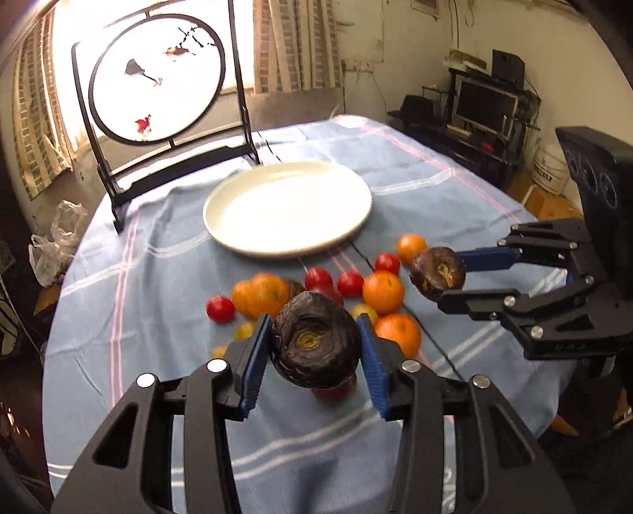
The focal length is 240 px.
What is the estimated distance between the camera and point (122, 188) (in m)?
0.422

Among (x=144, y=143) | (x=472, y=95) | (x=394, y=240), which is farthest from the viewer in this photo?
(x=472, y=95)

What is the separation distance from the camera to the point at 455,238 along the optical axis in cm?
31.7

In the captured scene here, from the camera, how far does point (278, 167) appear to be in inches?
17.24

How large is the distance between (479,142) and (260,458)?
130.9 cm

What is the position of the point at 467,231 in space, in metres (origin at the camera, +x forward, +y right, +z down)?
(0.325, 0.242, -0.044)

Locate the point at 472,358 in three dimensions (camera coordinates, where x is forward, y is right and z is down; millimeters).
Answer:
(190, 159, 98)

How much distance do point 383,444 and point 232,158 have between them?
22.24 inches

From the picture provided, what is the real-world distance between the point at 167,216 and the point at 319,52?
0.980m

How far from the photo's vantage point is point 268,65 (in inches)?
31.03

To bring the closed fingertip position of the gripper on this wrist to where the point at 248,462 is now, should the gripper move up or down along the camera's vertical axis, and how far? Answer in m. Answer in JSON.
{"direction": "down", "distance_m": 0.128}

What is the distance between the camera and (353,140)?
0.601 metres

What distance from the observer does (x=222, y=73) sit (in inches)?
14.64

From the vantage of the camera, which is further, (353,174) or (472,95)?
(472,95)

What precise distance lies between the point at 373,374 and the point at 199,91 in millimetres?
552

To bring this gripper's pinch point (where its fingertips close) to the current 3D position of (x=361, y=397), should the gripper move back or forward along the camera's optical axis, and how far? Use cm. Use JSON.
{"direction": "forward", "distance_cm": 5.1}

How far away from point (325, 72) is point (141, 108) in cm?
87.7

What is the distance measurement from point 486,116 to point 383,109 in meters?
0.649

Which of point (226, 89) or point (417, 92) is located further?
point (417, 92)

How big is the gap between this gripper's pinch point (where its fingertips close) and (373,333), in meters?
0.040

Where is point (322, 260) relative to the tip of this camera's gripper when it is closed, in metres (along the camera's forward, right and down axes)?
(0.172, 0.012, -0.034)

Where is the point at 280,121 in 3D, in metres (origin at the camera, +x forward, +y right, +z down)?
(1.109, -0.170, -0.715)

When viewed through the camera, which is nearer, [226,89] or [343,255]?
[343,255]

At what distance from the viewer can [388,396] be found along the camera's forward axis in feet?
0.220

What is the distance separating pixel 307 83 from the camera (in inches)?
34.66

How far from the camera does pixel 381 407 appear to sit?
0.221ft

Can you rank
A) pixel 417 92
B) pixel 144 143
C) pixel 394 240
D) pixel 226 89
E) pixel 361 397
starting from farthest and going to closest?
1. pixel 417 92
2. pixel 226 89
3. pixel 144 143
4. pixel 394 240
5. pixel 361 397
